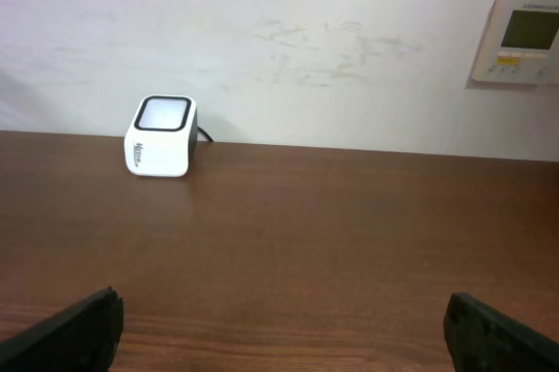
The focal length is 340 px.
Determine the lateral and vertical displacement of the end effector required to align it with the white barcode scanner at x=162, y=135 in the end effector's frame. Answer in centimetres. Left by 17 centimetres and down by 6 centimetres.
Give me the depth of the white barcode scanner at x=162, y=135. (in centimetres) 48 centimetres.
